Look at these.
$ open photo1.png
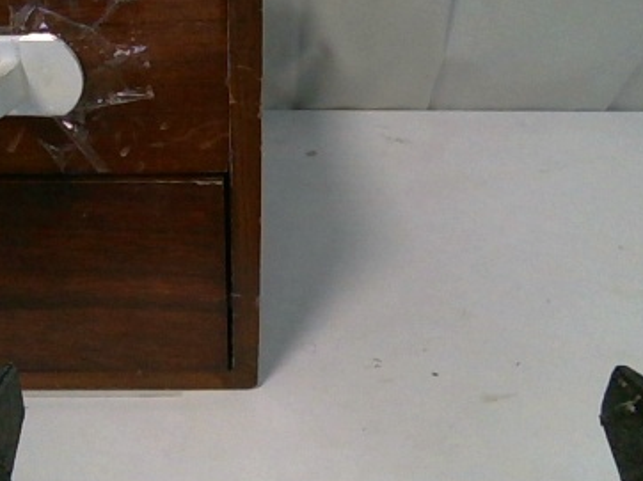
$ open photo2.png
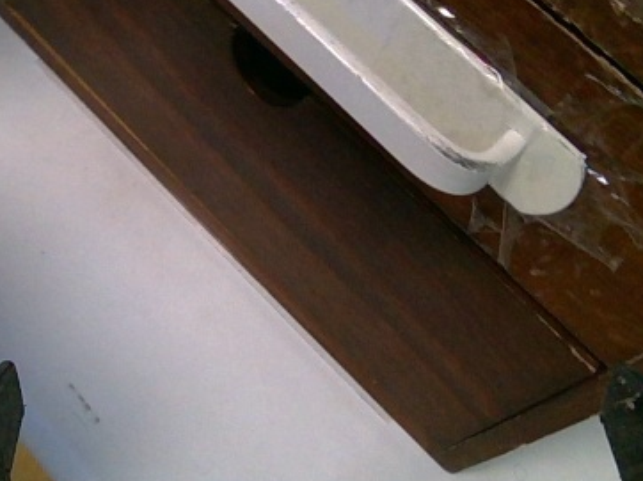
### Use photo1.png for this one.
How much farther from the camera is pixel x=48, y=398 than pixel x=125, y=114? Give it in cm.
About 7.1 centimeters.

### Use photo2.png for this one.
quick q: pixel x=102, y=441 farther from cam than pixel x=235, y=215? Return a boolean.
False

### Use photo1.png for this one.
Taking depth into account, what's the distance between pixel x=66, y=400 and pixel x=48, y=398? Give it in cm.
Somewhere around 0.9 centimeters.

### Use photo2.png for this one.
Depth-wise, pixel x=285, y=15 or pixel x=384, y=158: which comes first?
Pixel x=285, y=15 is closer.

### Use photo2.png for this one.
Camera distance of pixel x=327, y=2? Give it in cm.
23.3 centimeters.

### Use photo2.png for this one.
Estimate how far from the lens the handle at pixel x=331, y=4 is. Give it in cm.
Looks like 23.3 centimeters.

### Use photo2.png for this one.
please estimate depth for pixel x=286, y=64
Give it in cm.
26.6 centimeters from the camera.

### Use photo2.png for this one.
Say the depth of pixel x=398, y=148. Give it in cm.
20.8 centimeters or so.

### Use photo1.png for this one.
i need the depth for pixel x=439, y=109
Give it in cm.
I'd say 64.5 centimeters.

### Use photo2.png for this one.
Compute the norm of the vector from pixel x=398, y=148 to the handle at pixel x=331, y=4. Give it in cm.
They're about 6.0 centimeters apart.

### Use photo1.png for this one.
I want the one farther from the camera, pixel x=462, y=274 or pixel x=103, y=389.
I think pixel x=462, y=274.

